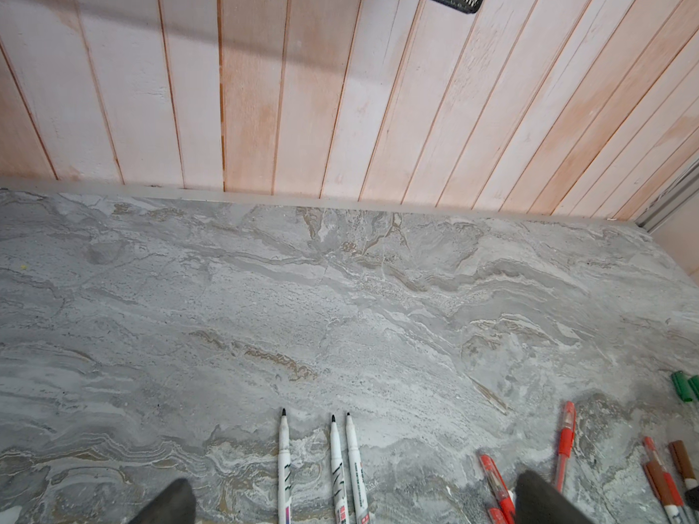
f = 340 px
Input: I'm the arm. In my wrist camera, how far is the marker at (365, 518) above or below where I'm pointing?
Output: down 17.2 cm
Input: What is the forward (approach-axis) distance from the jaw tips to the marker at (365, 518)?
Output: around 9.8 cm
Input: Measure the sideways offset of the marker at (365, 518) from the jaws.
Output: right 0.8 cm
